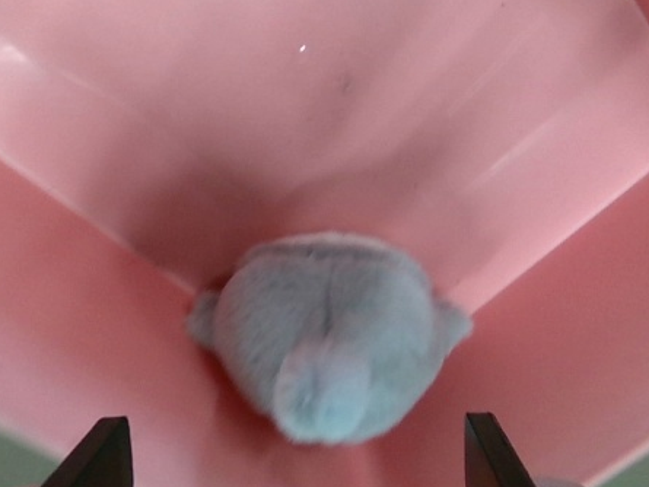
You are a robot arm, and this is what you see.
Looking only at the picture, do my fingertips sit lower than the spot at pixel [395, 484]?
No
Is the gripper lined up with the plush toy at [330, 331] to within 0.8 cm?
No
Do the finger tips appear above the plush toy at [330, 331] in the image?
No
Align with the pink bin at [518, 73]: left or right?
Right
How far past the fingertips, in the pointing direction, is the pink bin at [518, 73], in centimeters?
7.8 cm
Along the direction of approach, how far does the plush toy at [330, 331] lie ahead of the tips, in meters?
0.032 m
